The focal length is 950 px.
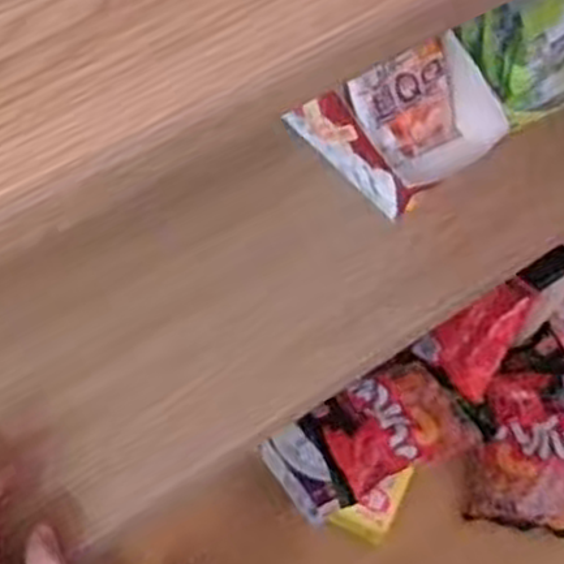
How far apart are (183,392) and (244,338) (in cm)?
5.6

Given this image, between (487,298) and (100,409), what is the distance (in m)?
0.447

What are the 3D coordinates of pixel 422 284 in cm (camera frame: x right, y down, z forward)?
(10.3, 0.2, 71.9)

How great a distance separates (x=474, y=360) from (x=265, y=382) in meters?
0.344

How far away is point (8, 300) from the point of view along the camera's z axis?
0.571 metres

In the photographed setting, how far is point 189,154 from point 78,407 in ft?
1.099

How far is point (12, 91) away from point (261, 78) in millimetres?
74

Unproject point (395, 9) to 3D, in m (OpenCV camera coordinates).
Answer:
(0.036, -0.089, 0.315)

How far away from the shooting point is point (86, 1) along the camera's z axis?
0.940ft

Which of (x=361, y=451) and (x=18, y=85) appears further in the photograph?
(x=361, y=451)

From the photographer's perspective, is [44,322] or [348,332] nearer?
[44,322]

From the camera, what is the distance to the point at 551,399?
949 millimetres

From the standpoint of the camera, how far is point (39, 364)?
1.891 feet

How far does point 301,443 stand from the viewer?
869 millimetres

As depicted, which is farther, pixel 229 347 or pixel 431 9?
pixel 229 347

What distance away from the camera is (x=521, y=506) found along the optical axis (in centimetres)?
94.3

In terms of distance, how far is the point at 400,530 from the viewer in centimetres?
96.6

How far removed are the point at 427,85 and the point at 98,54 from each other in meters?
0.473

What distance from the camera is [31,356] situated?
576 millimetres

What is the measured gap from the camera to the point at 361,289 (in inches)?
26.78

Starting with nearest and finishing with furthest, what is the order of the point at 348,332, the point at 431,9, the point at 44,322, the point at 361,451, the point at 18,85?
the point at 18,85
the point at 431,9
the point at 44,322
the point at 348,332
the point at 361,451

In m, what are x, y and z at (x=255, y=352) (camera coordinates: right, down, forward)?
(-0.018, 0.047, 0.635)

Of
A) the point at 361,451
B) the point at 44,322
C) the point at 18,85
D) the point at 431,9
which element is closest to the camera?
the point at 18,85
